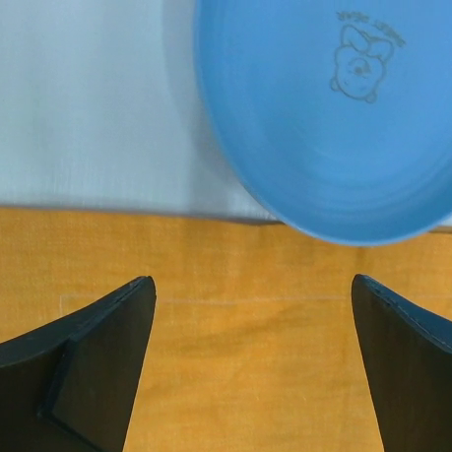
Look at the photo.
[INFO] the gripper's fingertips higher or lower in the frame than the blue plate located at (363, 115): lower
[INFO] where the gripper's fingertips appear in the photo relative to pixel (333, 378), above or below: above
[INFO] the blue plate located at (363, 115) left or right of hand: right
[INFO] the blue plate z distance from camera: 22.3 centimeters
